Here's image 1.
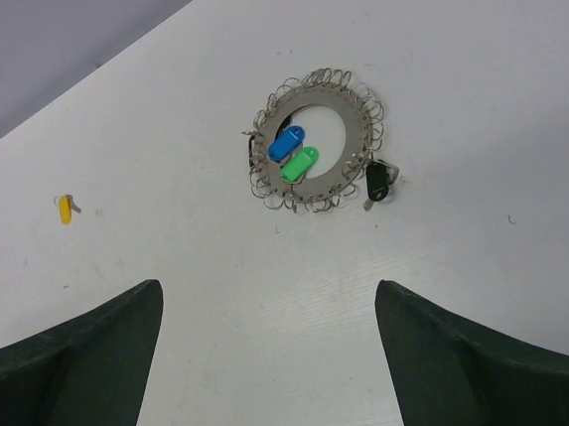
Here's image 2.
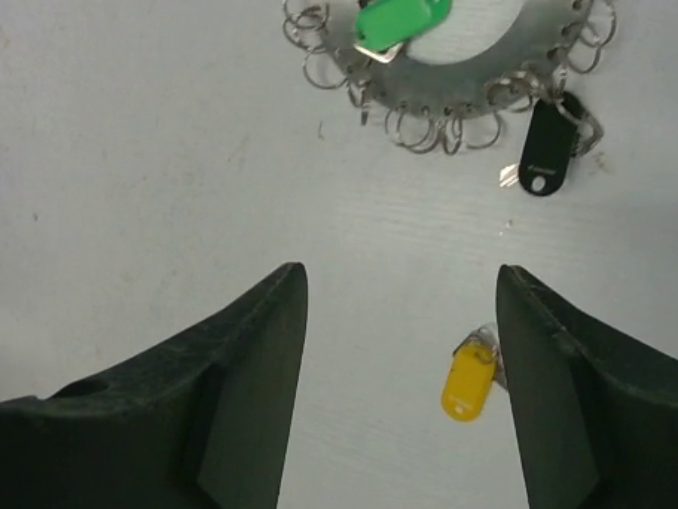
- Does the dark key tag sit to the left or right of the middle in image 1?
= right
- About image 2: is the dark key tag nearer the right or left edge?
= right
